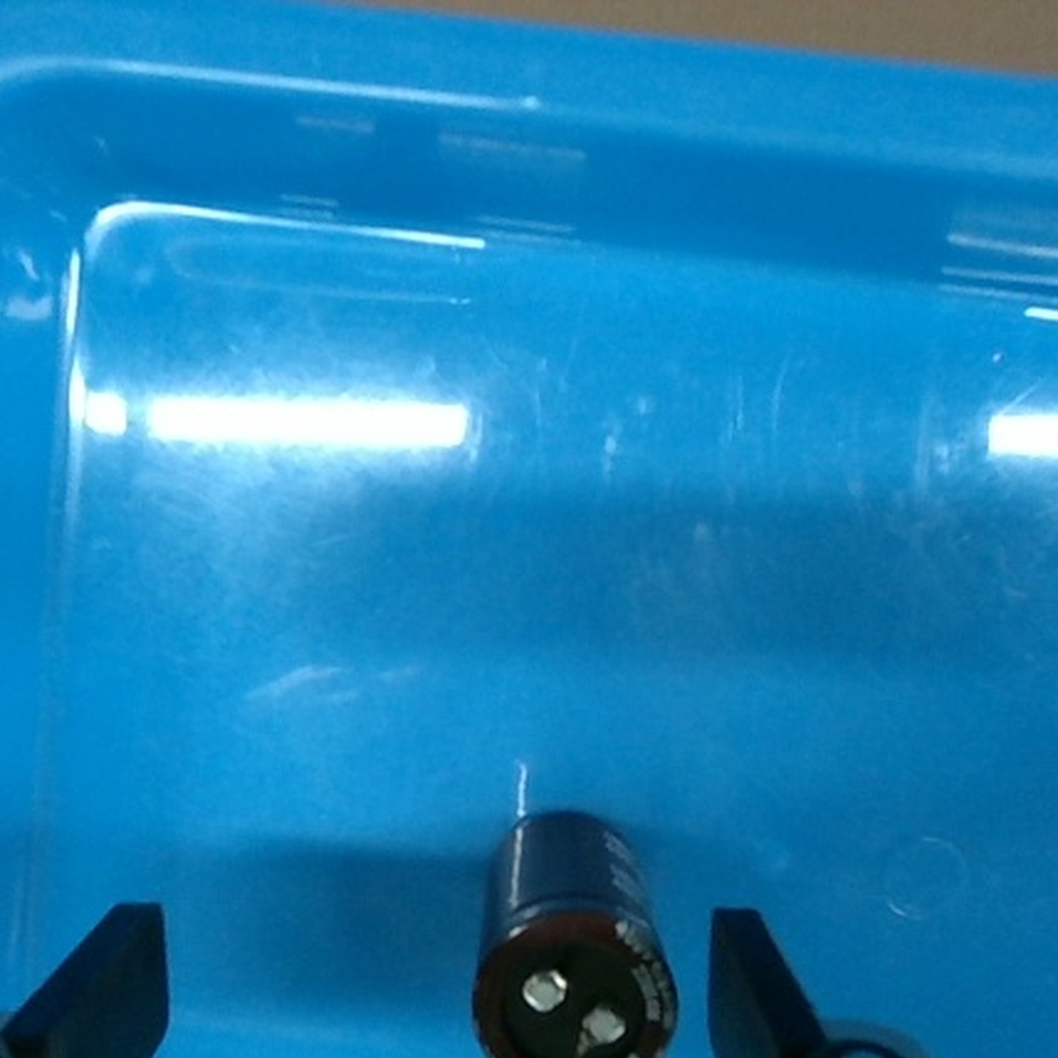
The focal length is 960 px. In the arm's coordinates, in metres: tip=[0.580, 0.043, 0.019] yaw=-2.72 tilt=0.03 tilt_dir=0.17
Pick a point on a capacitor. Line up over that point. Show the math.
Capacitor: pixel (572, 952)
Where the gripper would land: (448, 913)
Offset right in the picture ~ 0.023 m
Offset up in the picture ~ 0.013 m, ignoring height (the point only appears below the landing spot because of the viewpoint)
Picture right, in the arm's axes = (cos(yaw), sin(yaw)) = (cos(-2.72), sin(-2.72)) = (-0.912, -0.409)
Picture up, in the arm's axes = (-sin(yaw), cos(yaw)) = (0.409, -0.912)
Move = offset right * picture right + offset up * picture up = 0.023 * (-0.912, -0.409) + 0.013 * (0.409, -0.912) = (-0.016, -0.021) m
New position = tip + move = (0.580, 0.043) + (-0.016, -0.021) = (0.564, 0.022) m
Length of the move = sqrt((-0.016)**2 + (-0.021)**2) = 0.026 m
Lined up to begin with (within 0.02 m)? 0.026 >= 0.02, so no
